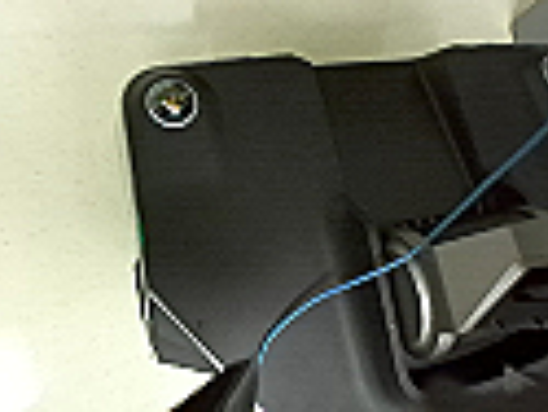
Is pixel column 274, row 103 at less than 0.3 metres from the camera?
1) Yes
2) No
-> 2)
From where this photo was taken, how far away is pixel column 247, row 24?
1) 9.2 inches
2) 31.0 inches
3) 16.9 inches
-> 2)
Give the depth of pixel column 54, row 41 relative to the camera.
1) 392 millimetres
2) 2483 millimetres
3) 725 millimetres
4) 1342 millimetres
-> 3)
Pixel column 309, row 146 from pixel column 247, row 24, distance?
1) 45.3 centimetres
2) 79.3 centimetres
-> 1)
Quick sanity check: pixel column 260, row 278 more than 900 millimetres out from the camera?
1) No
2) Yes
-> 1)
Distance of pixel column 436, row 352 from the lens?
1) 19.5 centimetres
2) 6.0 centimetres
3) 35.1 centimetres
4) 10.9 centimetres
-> 3)
